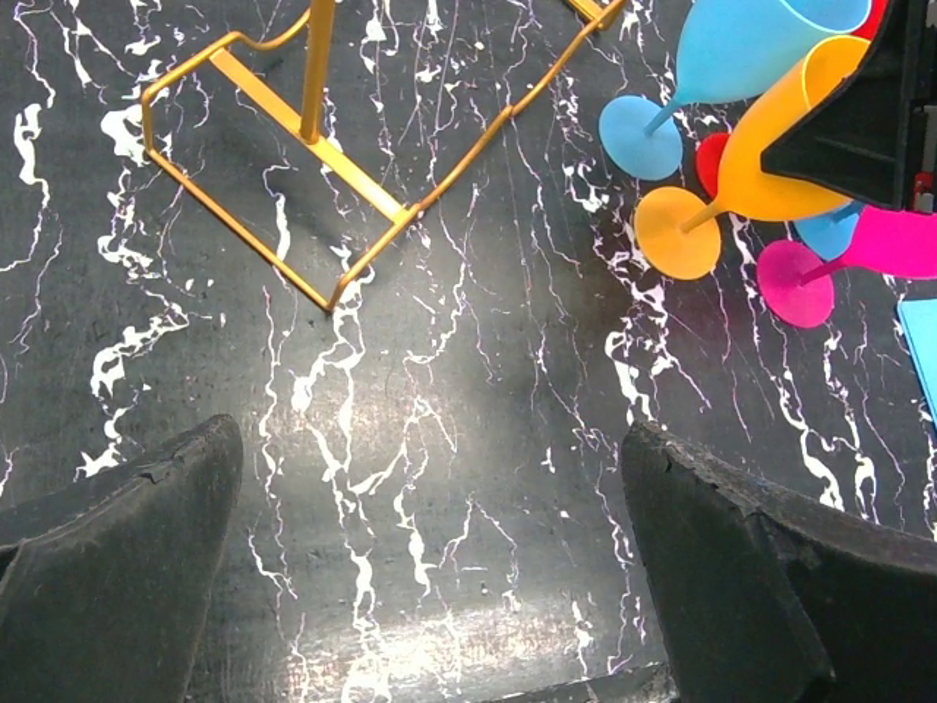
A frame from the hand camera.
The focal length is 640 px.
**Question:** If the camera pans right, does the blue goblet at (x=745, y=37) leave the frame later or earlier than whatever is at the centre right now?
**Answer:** later

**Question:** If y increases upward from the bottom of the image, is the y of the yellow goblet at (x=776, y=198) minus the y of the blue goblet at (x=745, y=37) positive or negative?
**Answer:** negative

